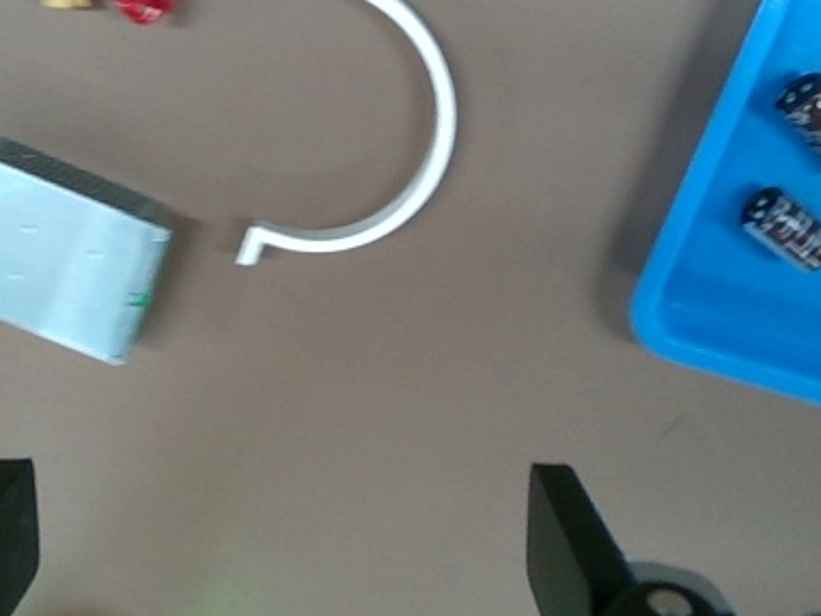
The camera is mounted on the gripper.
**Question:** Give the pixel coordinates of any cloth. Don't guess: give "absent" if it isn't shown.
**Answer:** absent

